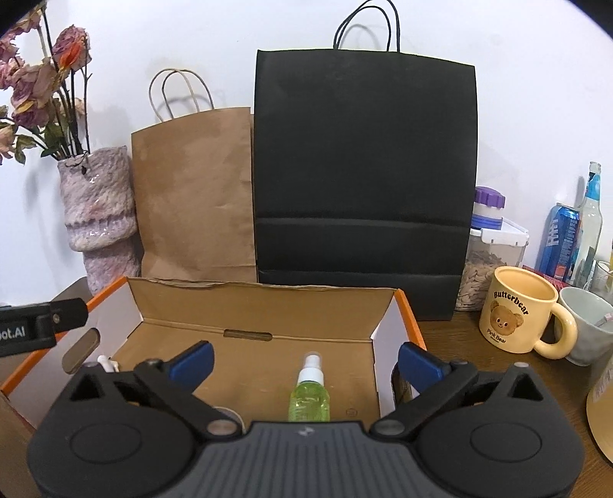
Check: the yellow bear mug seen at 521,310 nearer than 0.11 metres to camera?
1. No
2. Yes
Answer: 1
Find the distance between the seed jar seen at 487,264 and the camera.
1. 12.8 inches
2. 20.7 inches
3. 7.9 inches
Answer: 1
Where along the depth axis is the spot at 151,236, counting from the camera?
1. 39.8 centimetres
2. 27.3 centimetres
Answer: 1
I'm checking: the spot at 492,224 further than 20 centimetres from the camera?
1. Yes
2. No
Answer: 1
